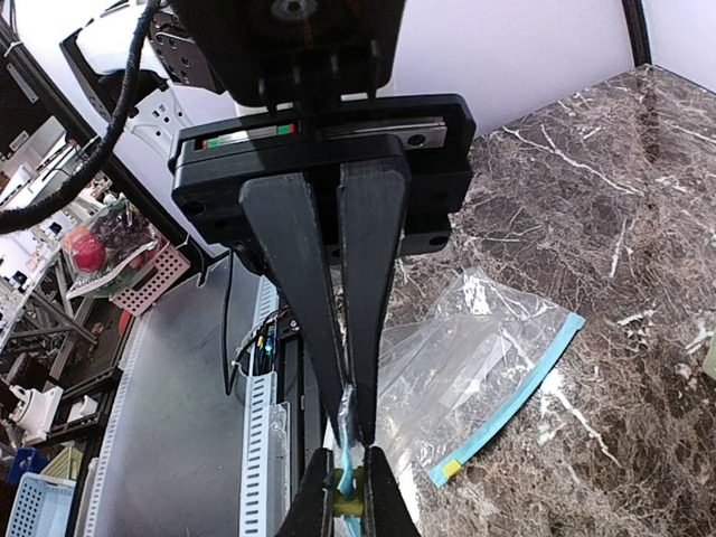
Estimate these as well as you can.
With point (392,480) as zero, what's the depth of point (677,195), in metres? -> Depth-wise, point (677,195) exceeds point (392,480) by 0.250 metres.
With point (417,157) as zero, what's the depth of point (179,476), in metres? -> Depth-wise, point (179,476) exceeds point (417,157) by 0.303 metres.
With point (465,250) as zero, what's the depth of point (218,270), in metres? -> Depth-wise, point (218,270) exceeds point (465,250) by 0.291 metres.
